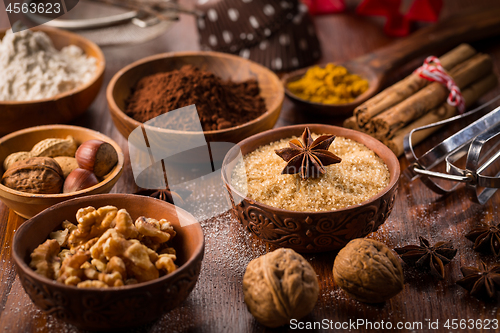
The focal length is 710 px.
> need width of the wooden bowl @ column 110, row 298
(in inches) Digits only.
3.7
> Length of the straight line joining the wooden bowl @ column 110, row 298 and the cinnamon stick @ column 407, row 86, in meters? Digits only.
0.287
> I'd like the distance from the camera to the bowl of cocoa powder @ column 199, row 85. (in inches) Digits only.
19.5
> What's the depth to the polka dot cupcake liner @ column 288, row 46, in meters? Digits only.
0.608
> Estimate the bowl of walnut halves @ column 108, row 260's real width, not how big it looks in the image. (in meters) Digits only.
0.099
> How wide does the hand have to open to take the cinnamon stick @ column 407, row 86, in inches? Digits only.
0.5
